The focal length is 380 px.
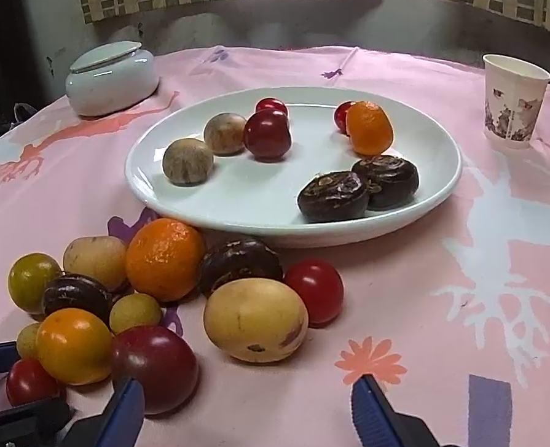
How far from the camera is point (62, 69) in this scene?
1.271 metres

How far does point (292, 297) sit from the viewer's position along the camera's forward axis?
0.157m

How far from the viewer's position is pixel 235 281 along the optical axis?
0.535 ft

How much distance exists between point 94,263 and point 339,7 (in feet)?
3.269

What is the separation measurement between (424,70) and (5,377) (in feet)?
1.938

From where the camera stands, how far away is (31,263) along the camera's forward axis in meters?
0.195

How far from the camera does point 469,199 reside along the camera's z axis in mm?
262

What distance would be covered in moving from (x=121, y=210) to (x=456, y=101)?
38.9 cm

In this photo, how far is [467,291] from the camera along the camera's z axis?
19.5 cm

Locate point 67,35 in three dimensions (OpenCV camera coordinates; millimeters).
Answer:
(-767, -766, 1172)

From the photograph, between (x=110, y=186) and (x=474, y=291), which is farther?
(x=110, y=186)

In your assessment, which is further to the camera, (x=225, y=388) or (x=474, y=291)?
(x=474, y=291)

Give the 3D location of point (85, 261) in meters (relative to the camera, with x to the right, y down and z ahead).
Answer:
(-0.105, 0.018, 0.190)

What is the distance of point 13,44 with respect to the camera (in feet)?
3.597

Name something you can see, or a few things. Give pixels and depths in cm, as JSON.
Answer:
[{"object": "tomato", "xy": [31, 380], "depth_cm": 14.0}]

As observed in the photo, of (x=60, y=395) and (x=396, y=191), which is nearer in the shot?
(x=60, y=395)

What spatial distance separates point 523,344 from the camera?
16.1 cm

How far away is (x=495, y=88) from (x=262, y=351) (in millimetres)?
328
